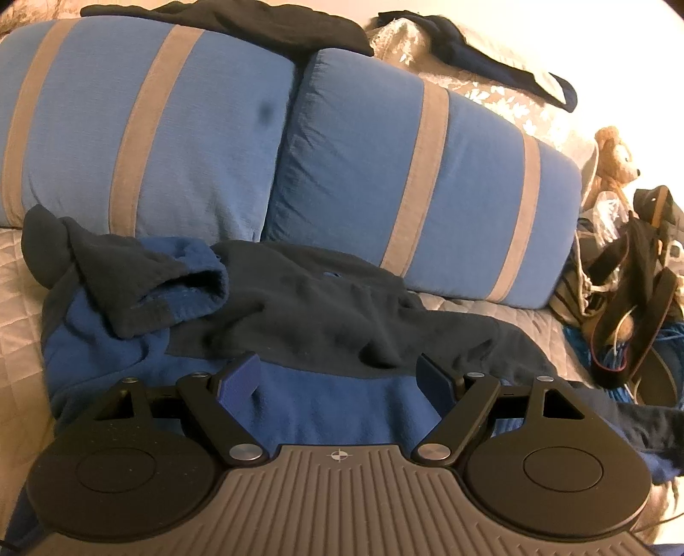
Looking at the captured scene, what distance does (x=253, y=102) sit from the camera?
346mm

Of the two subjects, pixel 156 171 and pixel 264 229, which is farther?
pixel 264 229

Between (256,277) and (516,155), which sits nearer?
(256,277)

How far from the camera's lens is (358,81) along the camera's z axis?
364 millimetres

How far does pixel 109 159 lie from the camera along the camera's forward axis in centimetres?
28.3

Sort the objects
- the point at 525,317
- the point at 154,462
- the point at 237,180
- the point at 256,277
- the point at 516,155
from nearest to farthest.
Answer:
the point at 154,462, the point at 256,277, the point at 237,180, the point at 516,155, the point at 525,317

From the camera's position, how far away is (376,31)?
0.426 metres

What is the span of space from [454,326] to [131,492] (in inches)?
13.94

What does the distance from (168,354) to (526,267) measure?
565mm

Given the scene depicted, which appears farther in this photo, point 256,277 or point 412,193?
point 412,193

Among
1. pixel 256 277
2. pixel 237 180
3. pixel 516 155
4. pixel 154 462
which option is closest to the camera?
pixel 154 462

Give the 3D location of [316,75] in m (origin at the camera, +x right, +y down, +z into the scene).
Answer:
(-0.035, -0.281, 0.356)

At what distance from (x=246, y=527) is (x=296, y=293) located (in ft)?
0.787

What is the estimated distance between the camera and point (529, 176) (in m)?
0.458

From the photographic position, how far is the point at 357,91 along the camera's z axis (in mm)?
366

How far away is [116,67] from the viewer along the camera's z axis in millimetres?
246

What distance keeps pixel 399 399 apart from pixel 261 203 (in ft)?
0.937

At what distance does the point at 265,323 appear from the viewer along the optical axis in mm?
248

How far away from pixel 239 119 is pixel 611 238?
746mm

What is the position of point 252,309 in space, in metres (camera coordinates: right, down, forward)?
(-0.073, 0.019, 0.250)

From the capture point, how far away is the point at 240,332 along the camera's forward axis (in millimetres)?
240

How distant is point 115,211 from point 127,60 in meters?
0.201

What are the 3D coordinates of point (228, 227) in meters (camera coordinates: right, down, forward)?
(-0.143, -0.072, 0.372)
